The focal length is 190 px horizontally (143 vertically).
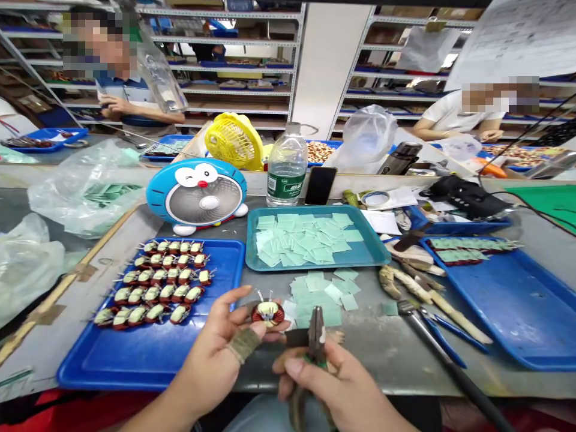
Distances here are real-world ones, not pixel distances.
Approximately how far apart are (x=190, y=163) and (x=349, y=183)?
486 millimetres

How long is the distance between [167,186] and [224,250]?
0.808ft

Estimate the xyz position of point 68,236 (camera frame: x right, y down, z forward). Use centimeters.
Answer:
(-64.5, 8.1, 49.5)

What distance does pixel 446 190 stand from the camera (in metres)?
0.60

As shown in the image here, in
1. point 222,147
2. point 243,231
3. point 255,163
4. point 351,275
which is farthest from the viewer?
point 255,163

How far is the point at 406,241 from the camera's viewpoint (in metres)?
0.53

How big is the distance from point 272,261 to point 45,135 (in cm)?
151.8

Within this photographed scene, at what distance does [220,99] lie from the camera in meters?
1.78

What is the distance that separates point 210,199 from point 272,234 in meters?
0.20

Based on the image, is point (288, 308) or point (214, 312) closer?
point (214, 312)

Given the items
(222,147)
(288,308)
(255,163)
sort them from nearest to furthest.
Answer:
1. (288,308)
2. (222,147)
3. (255,163)

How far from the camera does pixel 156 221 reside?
501 millimetres

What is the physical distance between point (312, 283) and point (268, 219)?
0.25 metres

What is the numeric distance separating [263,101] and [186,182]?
1987 mm

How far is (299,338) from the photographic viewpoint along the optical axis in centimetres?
25.9

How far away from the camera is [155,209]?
384 mm

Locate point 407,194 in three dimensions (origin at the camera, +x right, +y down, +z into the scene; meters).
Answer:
(0.360, -0.086, 0.619)

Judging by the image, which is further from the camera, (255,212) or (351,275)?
(255,212)

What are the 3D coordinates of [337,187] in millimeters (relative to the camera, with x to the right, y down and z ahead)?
(159, -123, 642)

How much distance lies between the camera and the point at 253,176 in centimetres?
58.5

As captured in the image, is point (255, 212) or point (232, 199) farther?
point (255, 212)

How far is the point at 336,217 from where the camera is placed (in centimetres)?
60.5

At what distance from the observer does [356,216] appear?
0.59 metres
